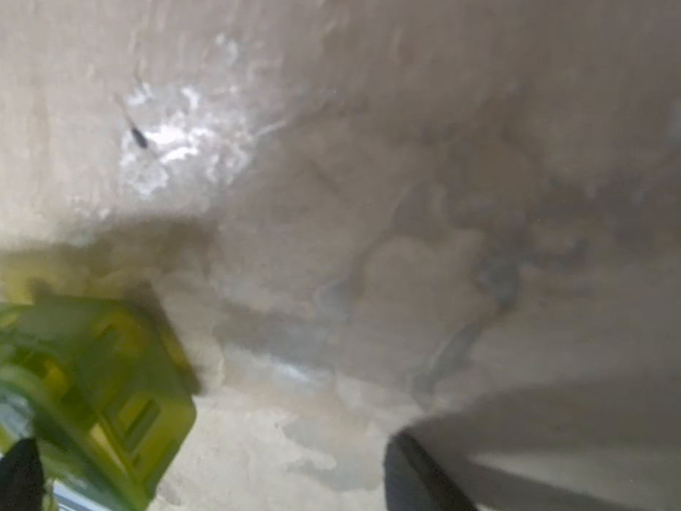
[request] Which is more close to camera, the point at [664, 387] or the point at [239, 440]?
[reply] It's the point at [664, 387].
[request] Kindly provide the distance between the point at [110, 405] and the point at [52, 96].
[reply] I'd say 6 centimeters.
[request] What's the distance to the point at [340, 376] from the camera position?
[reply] Roughly 10 centimeters from the viewpoint.
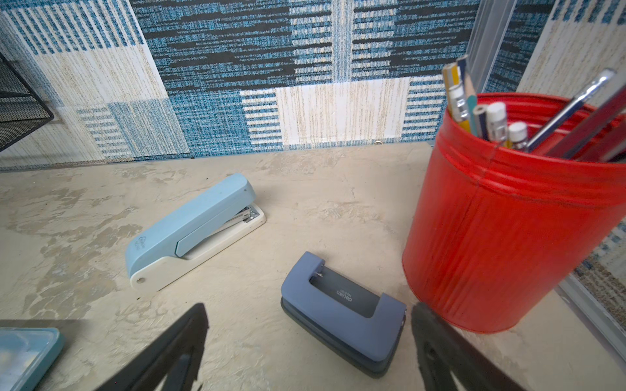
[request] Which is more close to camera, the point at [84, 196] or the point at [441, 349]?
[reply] It's the point at [441, 349].
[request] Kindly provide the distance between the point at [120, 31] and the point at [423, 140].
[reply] I'd say 59 centimeters.
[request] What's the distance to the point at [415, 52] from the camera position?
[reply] Roughly 39 centimeters from the viewpoint.
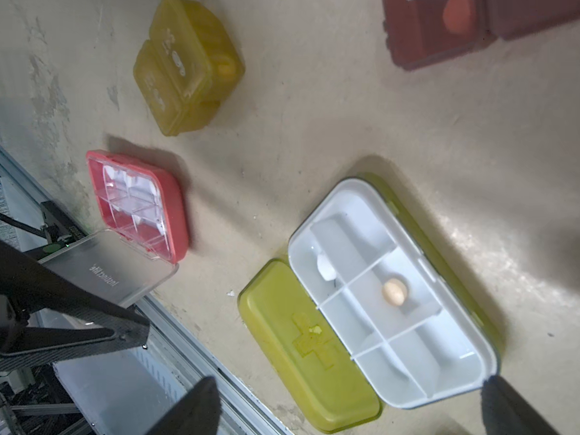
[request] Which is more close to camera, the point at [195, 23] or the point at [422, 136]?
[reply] It's the point at [422, 136].
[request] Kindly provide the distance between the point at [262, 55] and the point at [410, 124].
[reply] I'd say 8 centimeters.
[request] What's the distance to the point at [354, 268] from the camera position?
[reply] Roughly 14 centimeters from the viewpoint.
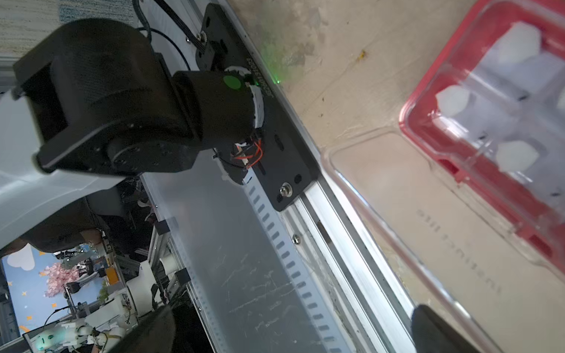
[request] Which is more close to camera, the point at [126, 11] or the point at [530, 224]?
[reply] It's the point at [530, 224].
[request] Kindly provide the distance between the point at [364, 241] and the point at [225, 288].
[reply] I'd say 31 centimeters.
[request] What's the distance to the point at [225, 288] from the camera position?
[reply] Roughly 43 centimeters from the viewpoint.
